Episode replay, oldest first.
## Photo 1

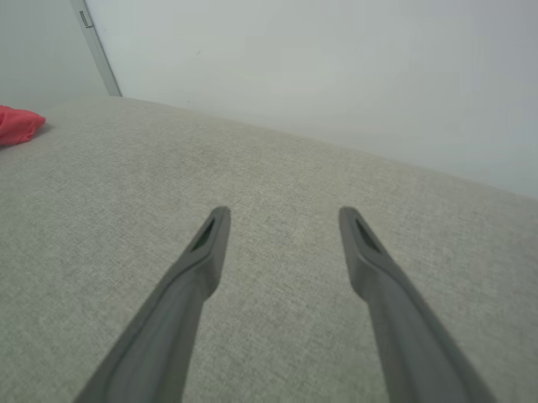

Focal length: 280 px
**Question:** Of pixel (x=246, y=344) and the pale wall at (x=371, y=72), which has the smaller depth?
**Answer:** pixel (x=246, y=344)

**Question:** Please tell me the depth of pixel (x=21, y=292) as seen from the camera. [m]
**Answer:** around 0.170 meters

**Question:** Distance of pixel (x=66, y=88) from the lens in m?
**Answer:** around 0.674 meters

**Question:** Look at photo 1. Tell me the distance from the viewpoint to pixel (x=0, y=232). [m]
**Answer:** around 0.214 meters

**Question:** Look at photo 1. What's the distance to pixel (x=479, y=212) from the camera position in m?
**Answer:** around 0.215 meters

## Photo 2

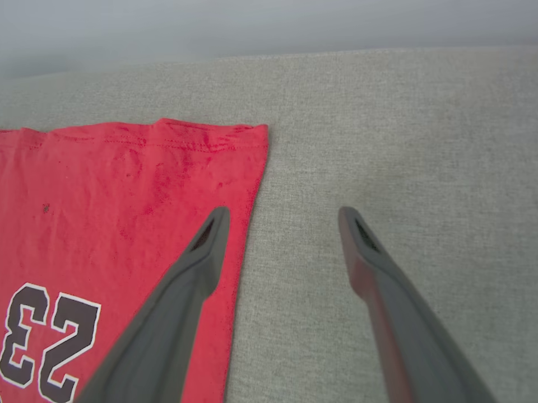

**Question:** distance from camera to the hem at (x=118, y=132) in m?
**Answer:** around 0.238 meters

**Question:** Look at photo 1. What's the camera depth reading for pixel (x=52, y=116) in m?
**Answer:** around 0.426 meters

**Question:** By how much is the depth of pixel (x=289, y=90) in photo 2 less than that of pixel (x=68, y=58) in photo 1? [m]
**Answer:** 0.436 meters

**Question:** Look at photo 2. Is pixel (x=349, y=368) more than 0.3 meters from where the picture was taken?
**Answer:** no

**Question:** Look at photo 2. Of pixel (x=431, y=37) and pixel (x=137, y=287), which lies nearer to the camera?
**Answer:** pixel (x=137, y=287)

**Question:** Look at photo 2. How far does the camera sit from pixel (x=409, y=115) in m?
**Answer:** around 0.192 meters

